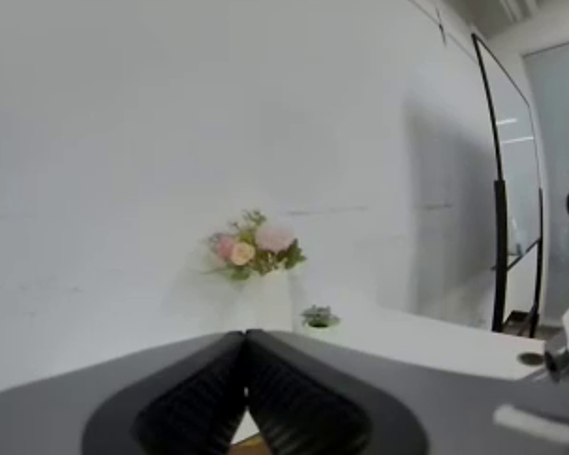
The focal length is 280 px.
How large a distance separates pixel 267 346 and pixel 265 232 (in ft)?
1.33

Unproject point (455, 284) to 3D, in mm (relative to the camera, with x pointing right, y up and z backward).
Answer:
(887, -305, -1403)

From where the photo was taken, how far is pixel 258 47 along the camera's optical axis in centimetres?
64.2

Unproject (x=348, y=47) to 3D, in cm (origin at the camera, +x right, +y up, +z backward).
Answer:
(23.9, 60.8, -86.7)

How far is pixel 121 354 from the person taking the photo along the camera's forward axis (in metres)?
0.47

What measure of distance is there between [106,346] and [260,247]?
350 mm

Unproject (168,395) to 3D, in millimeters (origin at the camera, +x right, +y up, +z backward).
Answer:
(-30, -47, -69)

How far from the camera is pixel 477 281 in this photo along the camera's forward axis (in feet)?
5.44

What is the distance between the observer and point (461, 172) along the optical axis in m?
1.45

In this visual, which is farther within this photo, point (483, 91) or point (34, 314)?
point (483, 91)

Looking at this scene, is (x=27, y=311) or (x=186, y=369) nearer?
(x=186, y=369)

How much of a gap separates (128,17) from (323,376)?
0.69 metres

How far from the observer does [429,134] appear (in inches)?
47.50

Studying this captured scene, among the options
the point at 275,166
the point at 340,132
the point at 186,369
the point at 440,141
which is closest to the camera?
the point at 186,369

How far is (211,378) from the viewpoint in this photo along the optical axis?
0.09m

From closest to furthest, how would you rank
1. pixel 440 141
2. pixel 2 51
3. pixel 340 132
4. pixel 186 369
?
1. pixel 186 369
2. pixel 2 51
3. pixel 340 132
4. pixel 440 141

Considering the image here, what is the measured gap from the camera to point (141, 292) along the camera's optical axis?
0.49m

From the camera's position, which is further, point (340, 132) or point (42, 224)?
point (340, 132)

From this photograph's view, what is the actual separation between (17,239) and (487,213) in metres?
2.31

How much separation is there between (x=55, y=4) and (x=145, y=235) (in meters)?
0.52

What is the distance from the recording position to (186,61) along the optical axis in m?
0.53

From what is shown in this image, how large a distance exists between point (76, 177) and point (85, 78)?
0.650 feet

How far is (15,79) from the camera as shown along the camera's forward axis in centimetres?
32.5
